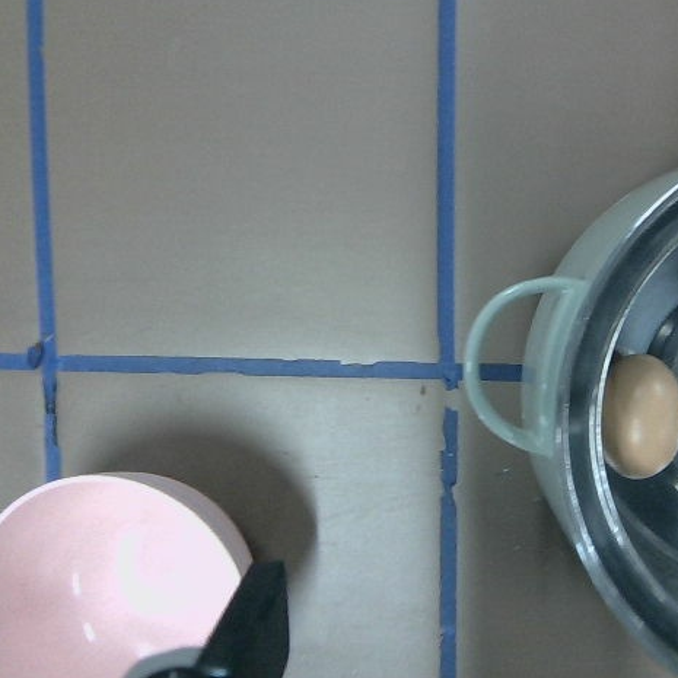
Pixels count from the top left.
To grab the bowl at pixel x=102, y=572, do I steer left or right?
Left
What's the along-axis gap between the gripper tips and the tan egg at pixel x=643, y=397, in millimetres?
About 150 millimetres
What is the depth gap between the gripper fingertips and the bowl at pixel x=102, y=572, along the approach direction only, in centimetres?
About 22.8 centimetres
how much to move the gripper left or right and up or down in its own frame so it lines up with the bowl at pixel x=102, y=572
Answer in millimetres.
Left by 212 millimetres, then down by 111 millimetres
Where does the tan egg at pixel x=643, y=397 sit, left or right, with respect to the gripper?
Right
